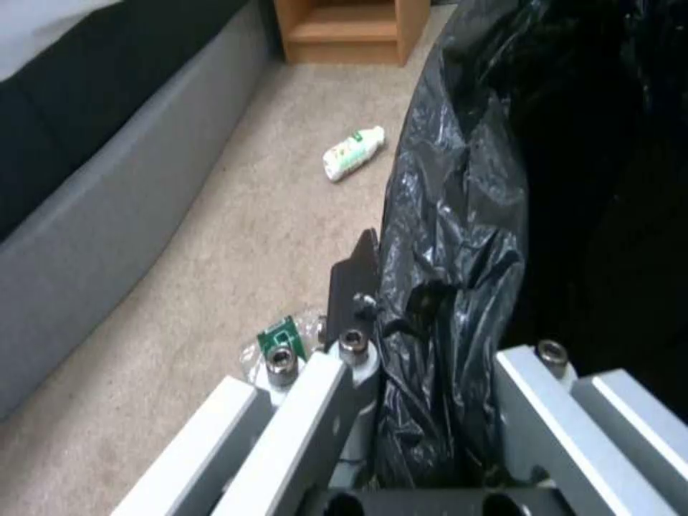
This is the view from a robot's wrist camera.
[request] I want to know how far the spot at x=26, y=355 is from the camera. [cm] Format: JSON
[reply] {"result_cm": 53.5}
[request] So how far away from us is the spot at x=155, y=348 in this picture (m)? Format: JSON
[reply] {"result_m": 0.561}
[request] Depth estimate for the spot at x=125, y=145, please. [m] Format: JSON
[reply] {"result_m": 0.614}
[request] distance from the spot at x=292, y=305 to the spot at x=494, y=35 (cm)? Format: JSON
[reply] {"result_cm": 47.1}
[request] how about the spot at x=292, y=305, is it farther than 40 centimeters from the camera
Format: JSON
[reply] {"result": true}
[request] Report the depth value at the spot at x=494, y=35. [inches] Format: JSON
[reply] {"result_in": 5.0}
